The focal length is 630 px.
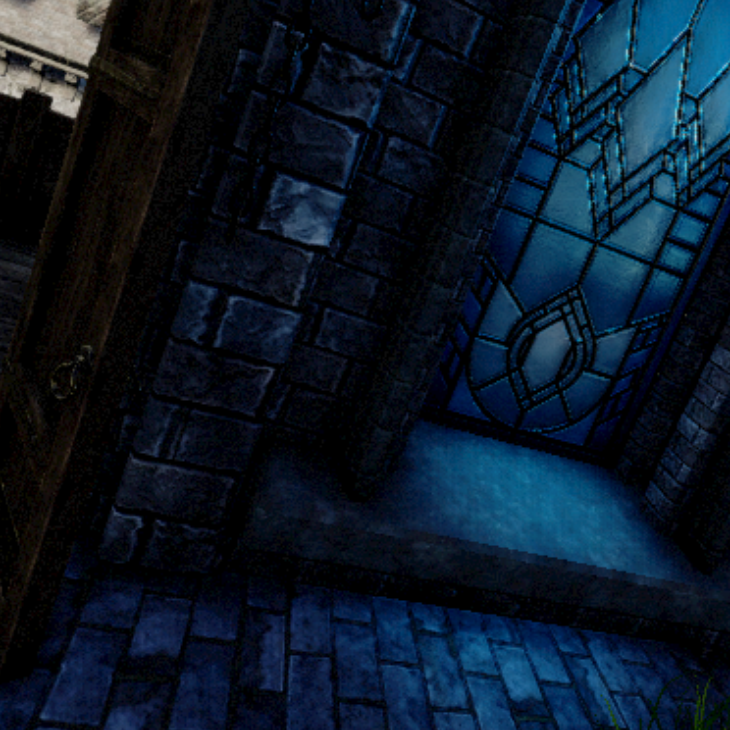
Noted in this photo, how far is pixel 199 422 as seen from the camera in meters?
2.62

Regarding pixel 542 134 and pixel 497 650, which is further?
pixel 497 650

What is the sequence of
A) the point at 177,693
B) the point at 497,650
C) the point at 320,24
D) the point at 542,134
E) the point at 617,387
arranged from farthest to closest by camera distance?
the point at 617,387
the point at 497,650
the point at 542,134
the point at 177,693
the point at 320,24

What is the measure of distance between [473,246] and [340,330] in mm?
638

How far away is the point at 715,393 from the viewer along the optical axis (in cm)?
288

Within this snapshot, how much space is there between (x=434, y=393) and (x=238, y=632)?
1.29m

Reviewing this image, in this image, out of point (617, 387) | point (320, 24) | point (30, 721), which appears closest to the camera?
point (320, 24)

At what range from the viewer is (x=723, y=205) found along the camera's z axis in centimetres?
292

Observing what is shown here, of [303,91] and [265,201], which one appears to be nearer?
[303,91]

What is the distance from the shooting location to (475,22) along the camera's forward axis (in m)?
2.15

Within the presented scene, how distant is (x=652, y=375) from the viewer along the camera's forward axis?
3.28 metres

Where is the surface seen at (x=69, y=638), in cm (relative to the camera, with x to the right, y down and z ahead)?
(-96, 89, 249)

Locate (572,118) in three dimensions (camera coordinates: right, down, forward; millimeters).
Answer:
(969, -1150, 2697)

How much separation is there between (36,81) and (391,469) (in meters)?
23.0

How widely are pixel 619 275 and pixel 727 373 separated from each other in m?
0.69

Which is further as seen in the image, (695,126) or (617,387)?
(617,387)

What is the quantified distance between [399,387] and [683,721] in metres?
1.91

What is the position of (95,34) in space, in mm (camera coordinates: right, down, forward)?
(-8430, -10533, 20047)

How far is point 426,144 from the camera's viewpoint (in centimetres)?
232

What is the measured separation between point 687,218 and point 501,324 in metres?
1.11

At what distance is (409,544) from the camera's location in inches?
101

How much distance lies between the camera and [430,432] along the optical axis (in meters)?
3.18

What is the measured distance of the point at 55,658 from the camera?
2409 mm
